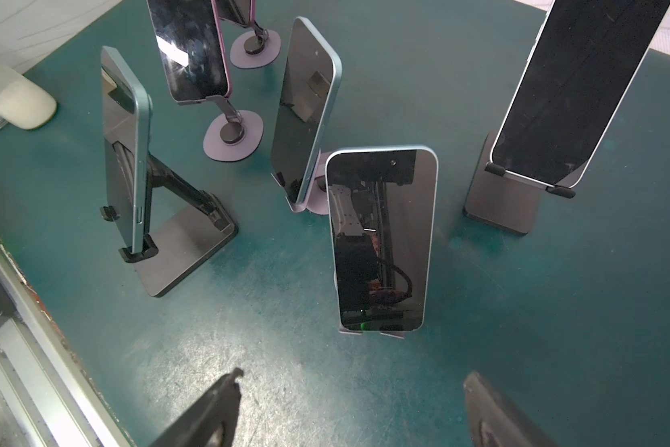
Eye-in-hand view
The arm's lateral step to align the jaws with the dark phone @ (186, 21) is 17.3 centimetres left.
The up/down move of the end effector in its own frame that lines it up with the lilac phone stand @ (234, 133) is 3.5 centimetres up.
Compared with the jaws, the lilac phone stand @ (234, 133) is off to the left.
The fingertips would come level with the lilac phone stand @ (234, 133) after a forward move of 32.7 centimetres.
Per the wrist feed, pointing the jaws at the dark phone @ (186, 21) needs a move up.
